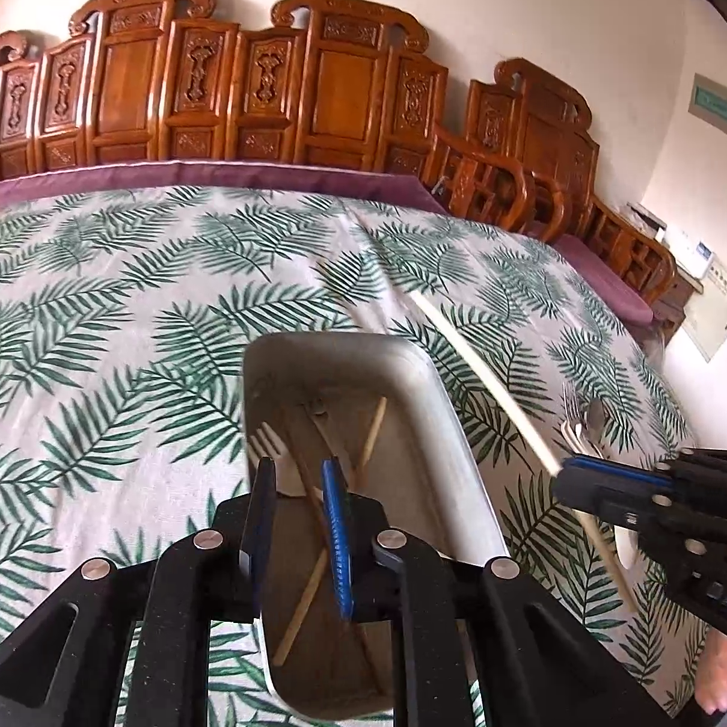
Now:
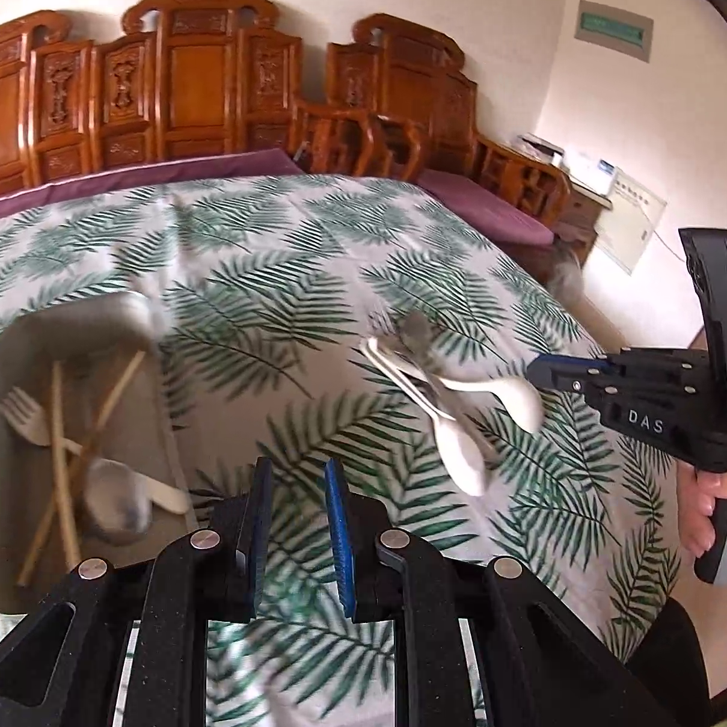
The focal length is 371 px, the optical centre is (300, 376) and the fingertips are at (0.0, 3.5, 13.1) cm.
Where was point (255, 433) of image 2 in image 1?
[499, 503]
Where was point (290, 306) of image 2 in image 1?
[502, 373]
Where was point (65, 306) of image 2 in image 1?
[317, 335]
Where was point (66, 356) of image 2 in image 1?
[299, 386]
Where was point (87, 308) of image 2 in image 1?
[345, 343]
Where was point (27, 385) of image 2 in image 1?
[268, 418]
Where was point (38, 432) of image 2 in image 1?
[286, 478]
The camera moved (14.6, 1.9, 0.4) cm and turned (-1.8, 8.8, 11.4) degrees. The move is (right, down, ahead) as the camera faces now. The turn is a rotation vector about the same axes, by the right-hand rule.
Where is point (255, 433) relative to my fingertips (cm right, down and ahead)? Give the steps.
Match in image 1: (499, 503)
Lens distortion: too large to triangulate
Estimated depth ≈ 23.9 cm
Right of the camera = (x − centre x) × depth ÷ focal length = (255 − 300) × 23.9 ÷ 371 = -2.9 cm
Down from the camera = (y − centre y) × depth ÷ focal length = (433 − 376) × 23.9 ÷ 371 = 3.7 cm
From the fingertips = (right, down, depth) − fingertips = (-2.9, 3.7, 23.9) − (0.0, 3.5, 13.1) = (-2.9, 0.2, 10.8) cm
Between the fingers? no
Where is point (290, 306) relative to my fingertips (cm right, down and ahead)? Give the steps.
Match in image 1: (502, 373)
Lens distortion: too large to triangulate
Estimated depth ≈ 33.5 cm
Right of the camera ≈ -0.9 cm
Down from the camera ≈ -6.5 cm
From the fingertips = (right, down, depth) − fingertips = (-0.9, -6.5, 33.5) − (0.0, 3.5, 13.1) = (-0.9, -10.0, 20.4) cm
Between the fingers? no
